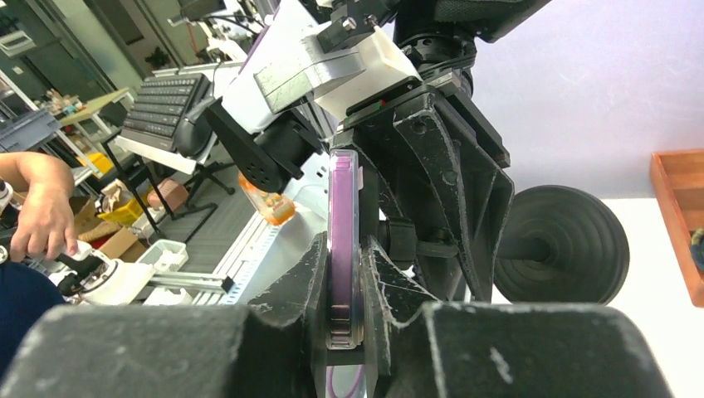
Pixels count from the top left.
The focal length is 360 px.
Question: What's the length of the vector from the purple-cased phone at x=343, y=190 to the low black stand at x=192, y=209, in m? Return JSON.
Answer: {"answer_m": 2.97}

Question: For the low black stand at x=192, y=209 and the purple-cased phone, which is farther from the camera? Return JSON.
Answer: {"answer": "low black stand"}

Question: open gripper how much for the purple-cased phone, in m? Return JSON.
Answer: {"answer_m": 0.01}

